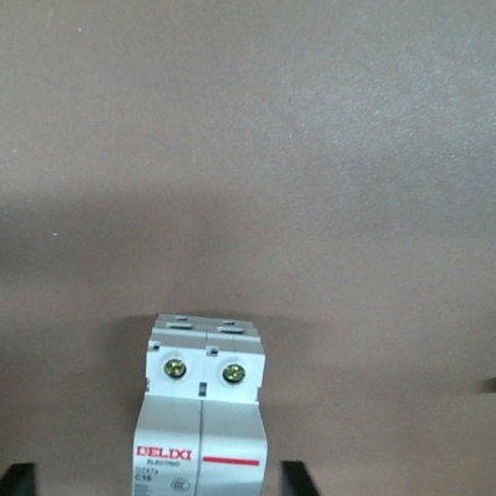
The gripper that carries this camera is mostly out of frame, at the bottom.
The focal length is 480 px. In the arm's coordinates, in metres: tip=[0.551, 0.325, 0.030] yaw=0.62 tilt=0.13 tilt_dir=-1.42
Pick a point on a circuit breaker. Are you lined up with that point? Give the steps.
Circuit breaker: at (200, 462)
Spot straight below the gripper: (158, 476)
Gap right in the picture ≈ 0.015 m
Gap up in the picture ≈ 0.024 m
Picture right, in the arm's axes = (cos(yaw), sin(yaw)) = (cos(0.62), sin(0.62)) = (0.814, 0.581)
Picture up, in the arm's axes = (-sin(yaw), cos(yaw)) = (-0.581, 0.814)
Move = gap right * picture right + gap up * picture up = 0.015 * (0.814, 0.581) + 0.024 * (-0.581, 0.814) = (-0.002, 0.028) m
Target = tip + move = (0.551, 0.325) + (-0.002, 0.028) = (0.549, 0.353) m
Length of the move = sqrt((-0.002)^2 + 0.028^2) = 0.028 m
Lined up (within 0.02 m)? 0.028 >= 0.02, so no
